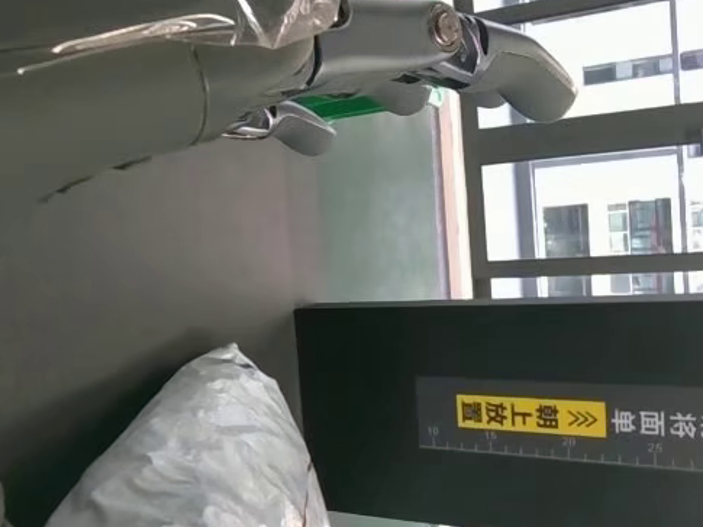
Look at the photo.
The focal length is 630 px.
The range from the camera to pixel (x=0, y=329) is 0.257 metres.
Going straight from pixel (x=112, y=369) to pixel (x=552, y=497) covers 0.252 metres.
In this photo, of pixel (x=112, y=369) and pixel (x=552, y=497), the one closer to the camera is pixel (x=112, y=369).
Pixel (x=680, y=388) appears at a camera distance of 0.324 metres.
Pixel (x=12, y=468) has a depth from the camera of 0.258 metres.
